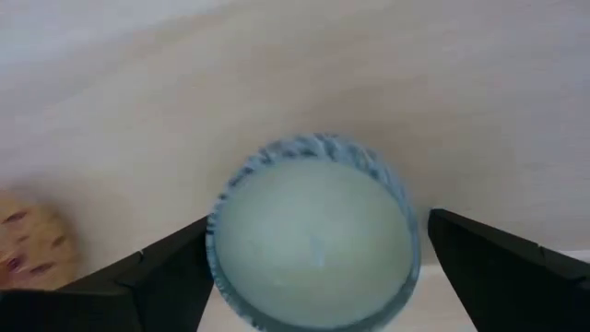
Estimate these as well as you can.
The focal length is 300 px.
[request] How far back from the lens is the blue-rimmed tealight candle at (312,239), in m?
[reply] The camera is 0.083 metres from the blue-rimmed tealight candle at (312,239).
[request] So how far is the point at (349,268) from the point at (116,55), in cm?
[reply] Somewhere around 10.8 centimetres.
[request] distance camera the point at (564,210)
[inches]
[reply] Approximately 3.9 inches.
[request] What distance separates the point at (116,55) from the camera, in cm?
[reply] Close to 10.7 centimetres.
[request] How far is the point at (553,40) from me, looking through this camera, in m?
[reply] 0.089 metres or so.
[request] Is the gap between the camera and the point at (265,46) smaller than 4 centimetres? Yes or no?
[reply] no
